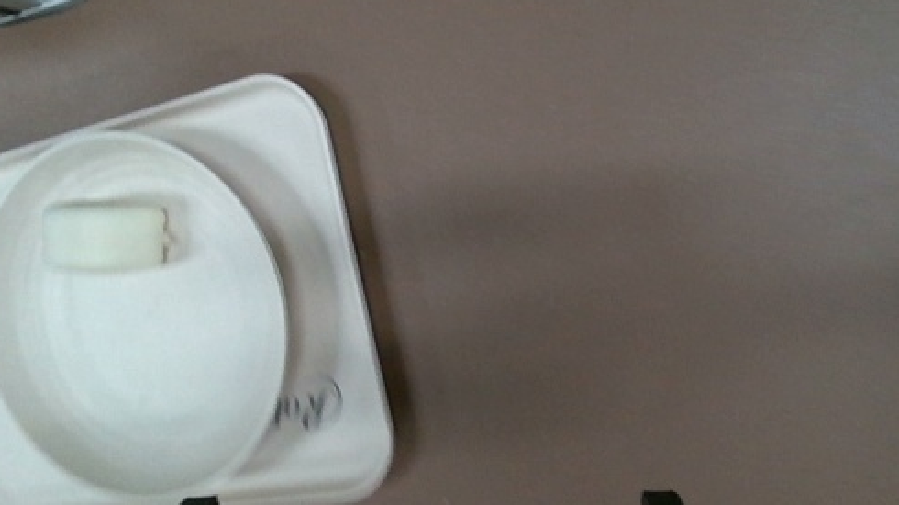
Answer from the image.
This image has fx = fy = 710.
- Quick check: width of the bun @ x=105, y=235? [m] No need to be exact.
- Somewhere near 0.03 m.
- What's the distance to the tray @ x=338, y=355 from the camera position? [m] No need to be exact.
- It's 0.36 m away.
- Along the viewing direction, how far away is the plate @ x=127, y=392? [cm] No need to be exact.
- About 41 cm from the camera.
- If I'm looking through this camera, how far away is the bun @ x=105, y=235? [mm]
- The depth is 374 mm.
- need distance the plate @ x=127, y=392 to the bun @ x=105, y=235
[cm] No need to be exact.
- Roughly 10 cm.
